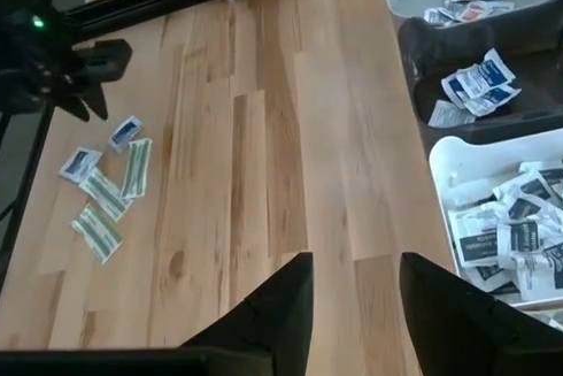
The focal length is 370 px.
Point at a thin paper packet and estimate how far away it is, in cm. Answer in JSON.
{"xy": [83, 160], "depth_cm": 51.8}
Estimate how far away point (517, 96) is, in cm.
38.5
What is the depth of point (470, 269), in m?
0.31
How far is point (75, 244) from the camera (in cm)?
46.1
